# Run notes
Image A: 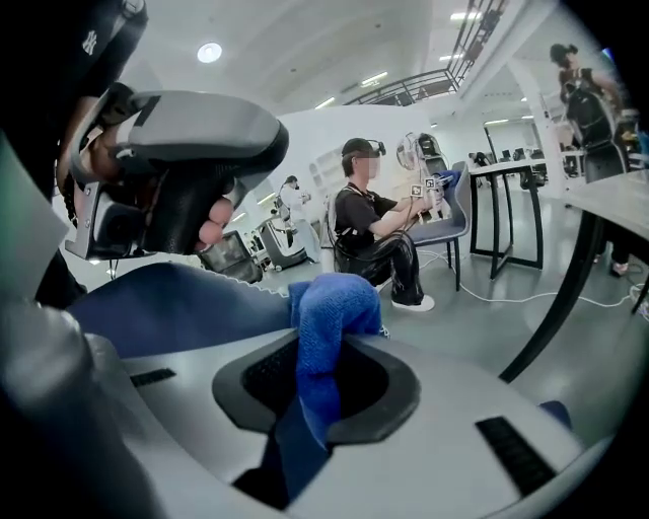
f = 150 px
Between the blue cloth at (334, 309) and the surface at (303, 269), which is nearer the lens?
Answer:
the blue cloth at (334, 309)
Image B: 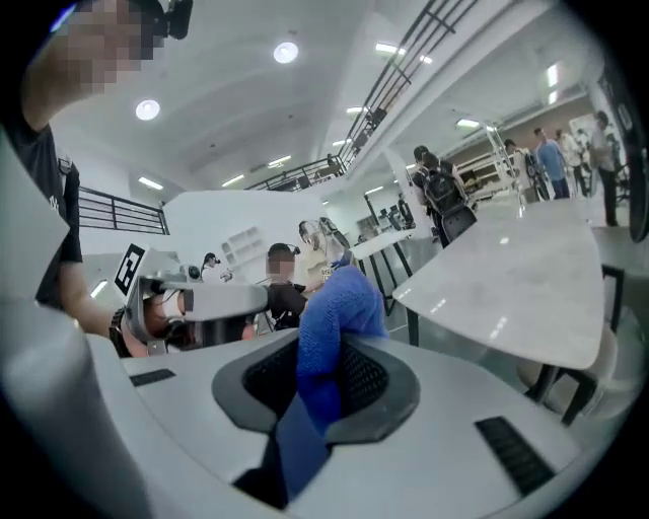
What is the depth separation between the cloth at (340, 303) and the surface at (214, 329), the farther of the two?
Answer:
1.5 inches
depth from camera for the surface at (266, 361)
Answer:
2.5 inches
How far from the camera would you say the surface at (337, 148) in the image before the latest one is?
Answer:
108.4 inches
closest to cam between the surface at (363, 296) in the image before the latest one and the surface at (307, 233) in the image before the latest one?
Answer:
the surface at (363, 296) in the image before the latest one
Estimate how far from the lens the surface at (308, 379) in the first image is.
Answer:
3.2 inches
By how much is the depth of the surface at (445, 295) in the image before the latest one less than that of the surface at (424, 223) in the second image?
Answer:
93.1 inches
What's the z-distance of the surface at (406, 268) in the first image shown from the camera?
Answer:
32.5 inches
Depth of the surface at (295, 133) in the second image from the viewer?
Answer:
185.2 inches
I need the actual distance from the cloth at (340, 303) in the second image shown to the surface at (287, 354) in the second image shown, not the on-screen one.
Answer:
1.7 inches
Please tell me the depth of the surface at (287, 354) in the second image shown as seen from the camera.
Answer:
3.1 inches
